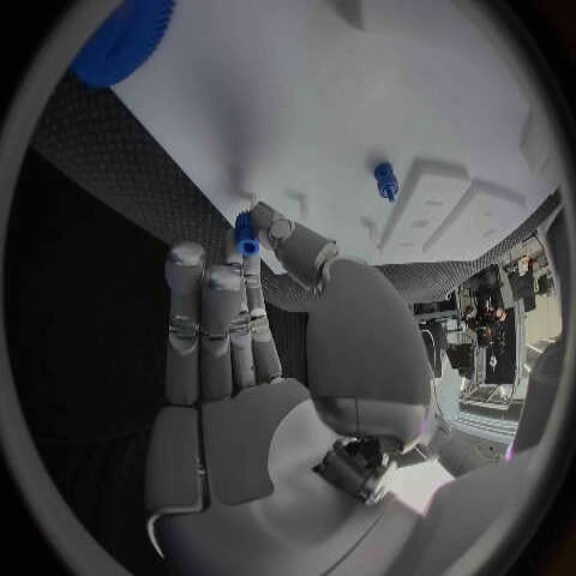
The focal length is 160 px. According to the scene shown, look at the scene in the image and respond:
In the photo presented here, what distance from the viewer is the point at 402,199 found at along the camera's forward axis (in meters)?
0.104

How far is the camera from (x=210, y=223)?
0.519ft

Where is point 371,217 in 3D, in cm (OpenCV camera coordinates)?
(8.4, -5.3, 13.6)

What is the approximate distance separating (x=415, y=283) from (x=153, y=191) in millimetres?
486

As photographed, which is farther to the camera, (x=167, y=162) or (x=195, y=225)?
(x=195, y=225)

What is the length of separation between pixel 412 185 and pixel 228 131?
127 millimetres

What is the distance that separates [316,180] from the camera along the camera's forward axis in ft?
0.349

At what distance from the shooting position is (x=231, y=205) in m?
0.132

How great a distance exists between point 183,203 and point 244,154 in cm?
7.9

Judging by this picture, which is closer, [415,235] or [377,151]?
[377,151]

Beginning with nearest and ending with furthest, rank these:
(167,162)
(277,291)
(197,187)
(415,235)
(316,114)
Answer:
(316,114), (167,162), (197,187), (415,235), (277,291)

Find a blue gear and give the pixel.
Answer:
(120, 37)

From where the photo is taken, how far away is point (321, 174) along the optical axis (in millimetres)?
101

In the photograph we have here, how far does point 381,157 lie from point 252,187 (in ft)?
0.306

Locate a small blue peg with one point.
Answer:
(245,232)

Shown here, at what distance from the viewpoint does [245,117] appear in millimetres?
67

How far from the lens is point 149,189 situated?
0.102 metres

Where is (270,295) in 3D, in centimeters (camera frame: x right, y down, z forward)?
(-3.7, 1.9, 46.8)

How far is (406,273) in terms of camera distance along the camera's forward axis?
0.258m
